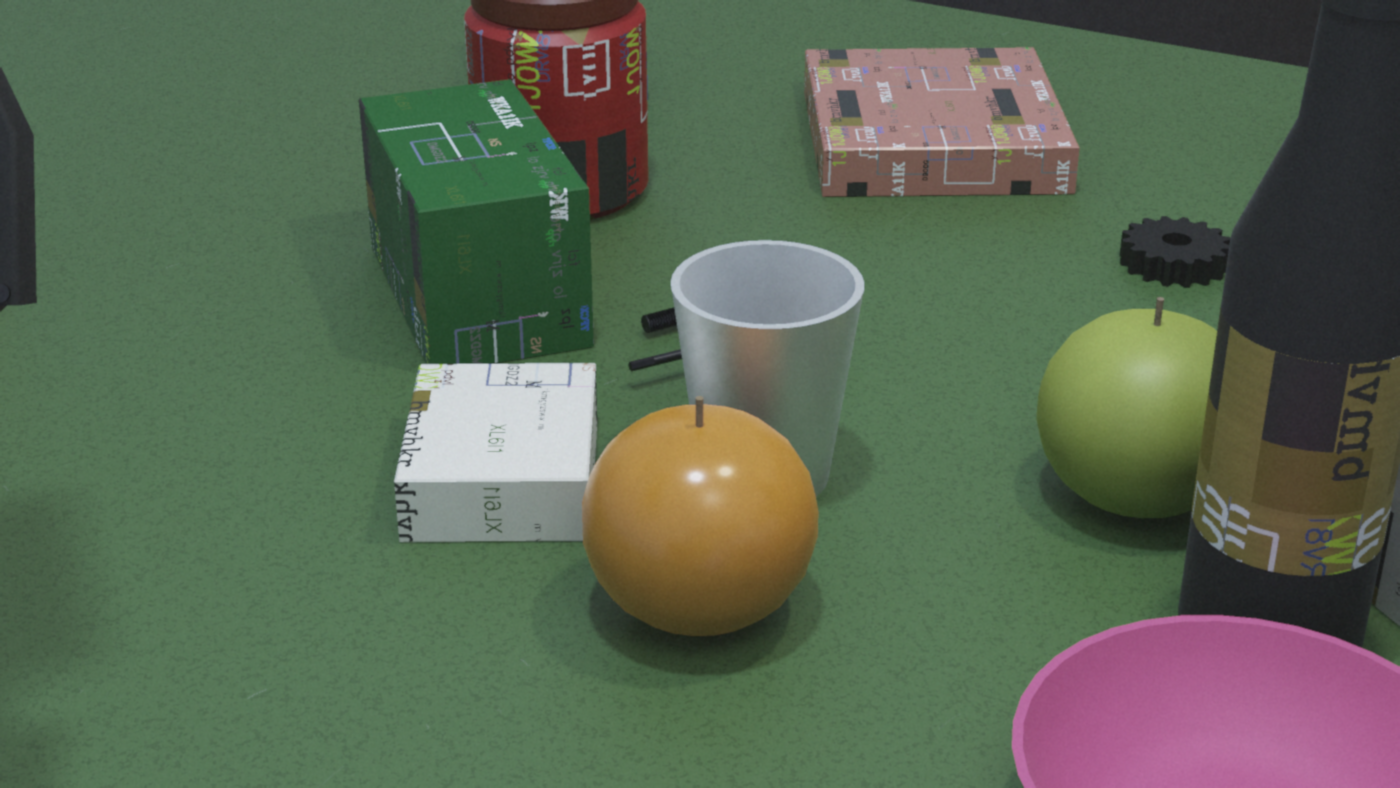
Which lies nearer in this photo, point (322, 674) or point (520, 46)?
point (322, 674)

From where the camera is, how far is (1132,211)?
958 millimetres

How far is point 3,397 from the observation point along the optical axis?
31.94 inches

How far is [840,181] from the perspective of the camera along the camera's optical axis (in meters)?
0.968

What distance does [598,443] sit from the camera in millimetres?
781

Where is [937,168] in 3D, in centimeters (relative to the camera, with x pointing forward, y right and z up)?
(96.6, 11.1, 10.6)

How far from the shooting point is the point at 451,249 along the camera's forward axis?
802 millimetres

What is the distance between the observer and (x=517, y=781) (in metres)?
0.614

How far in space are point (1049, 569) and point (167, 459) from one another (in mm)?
328

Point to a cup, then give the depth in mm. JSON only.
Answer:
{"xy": [771, 357], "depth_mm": 699}

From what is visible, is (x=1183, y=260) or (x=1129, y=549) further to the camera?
(x=1183, y=260)

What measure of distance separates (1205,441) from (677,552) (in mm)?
170

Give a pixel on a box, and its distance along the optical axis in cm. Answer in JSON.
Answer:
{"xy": [937, 123], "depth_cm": 98.6}

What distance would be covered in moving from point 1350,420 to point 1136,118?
0.473 meters

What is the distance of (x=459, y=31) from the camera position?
116.7 centimetres

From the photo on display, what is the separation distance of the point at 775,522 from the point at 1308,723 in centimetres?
17.1

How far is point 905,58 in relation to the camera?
106.0cm

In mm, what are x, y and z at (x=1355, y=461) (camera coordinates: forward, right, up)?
(616, 196, -20)

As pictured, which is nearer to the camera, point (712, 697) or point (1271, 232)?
point (1271, 232)
